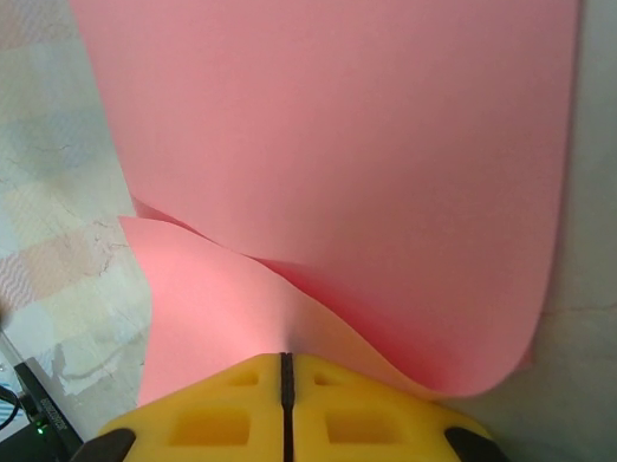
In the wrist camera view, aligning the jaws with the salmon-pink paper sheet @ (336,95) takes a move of 6 mm right and 58 mm up.
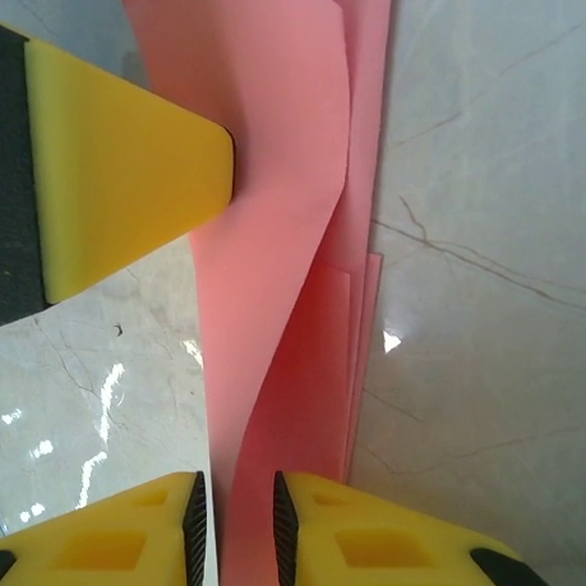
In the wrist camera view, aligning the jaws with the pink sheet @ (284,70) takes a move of 7 mm right and 71 mm up.
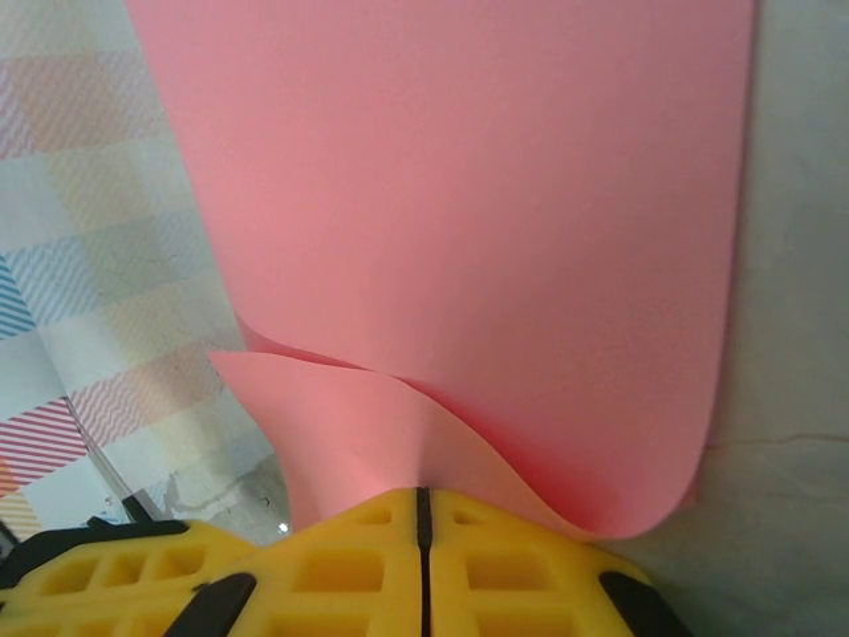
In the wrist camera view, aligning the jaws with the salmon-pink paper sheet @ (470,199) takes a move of 5 mm right and 58 mm up.
